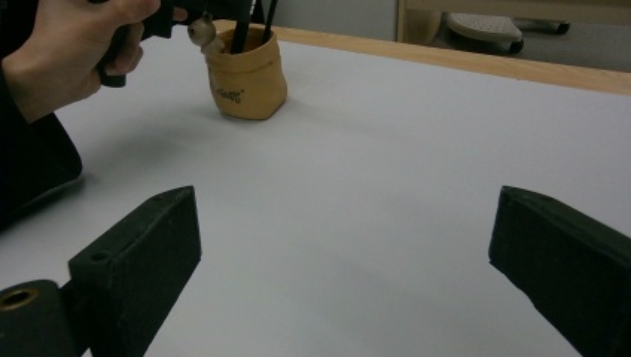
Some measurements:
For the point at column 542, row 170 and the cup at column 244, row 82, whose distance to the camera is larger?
The cup at column 244, row 82 is deeper.
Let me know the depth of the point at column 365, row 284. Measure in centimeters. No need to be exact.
21cm, roughly.
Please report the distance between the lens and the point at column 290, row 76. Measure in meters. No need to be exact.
It's about 0.42m away.
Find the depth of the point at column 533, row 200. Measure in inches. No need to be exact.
Somewhere near 3in.
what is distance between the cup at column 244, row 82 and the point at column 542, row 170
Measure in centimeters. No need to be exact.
Best guess: 28cm.
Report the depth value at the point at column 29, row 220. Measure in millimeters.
The depth is 283mm.
